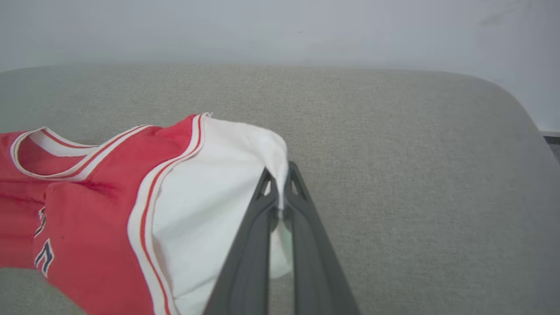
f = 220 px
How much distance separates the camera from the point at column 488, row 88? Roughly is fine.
Approximately 33 cm
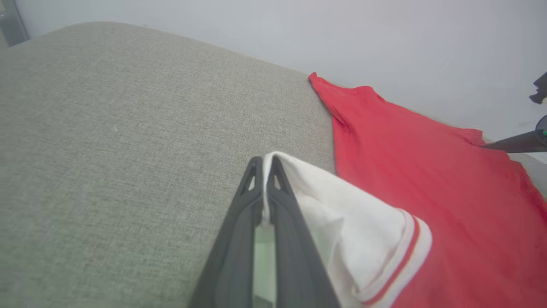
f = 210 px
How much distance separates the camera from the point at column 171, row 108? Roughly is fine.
Approximately 20 cm
